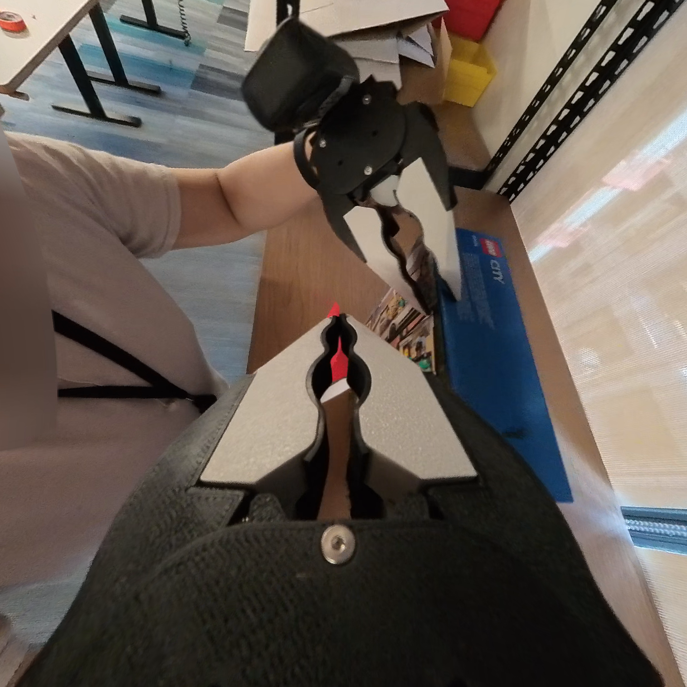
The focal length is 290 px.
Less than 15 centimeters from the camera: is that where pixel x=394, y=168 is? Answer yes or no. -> No.
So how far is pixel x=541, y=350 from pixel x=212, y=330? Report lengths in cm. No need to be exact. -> Approx. 159 centimeters.
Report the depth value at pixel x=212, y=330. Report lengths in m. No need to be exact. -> Approx. 1.67 meters.
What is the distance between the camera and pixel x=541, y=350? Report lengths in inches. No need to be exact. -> Approx. 23 inches.
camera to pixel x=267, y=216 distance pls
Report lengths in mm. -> Approx. 399 millimeters.
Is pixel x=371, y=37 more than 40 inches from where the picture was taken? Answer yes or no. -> No.
